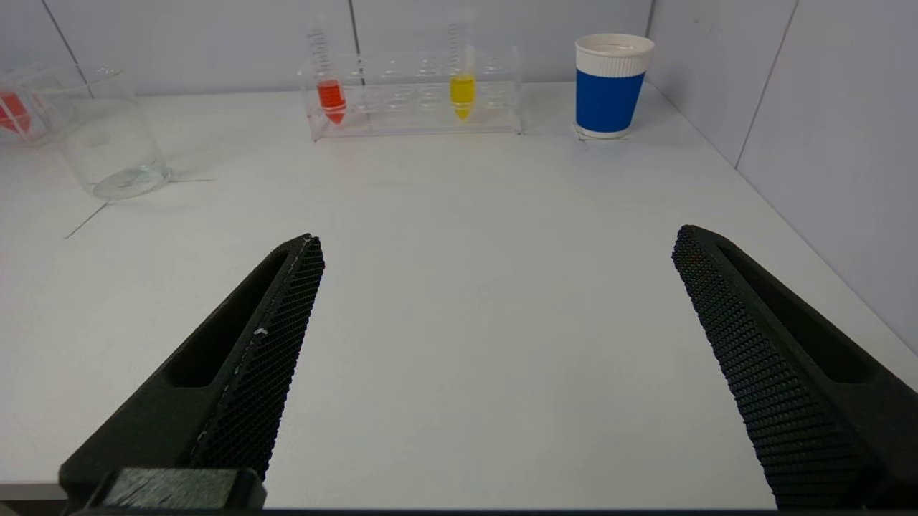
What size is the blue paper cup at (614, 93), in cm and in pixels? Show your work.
True span: about 10.7 cm
Edge pixels: (614, 34), (614, 137)
Span in the image = 137 - 34 = 103 px
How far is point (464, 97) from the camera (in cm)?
50.7
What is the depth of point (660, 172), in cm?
44.0
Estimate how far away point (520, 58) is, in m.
0.641
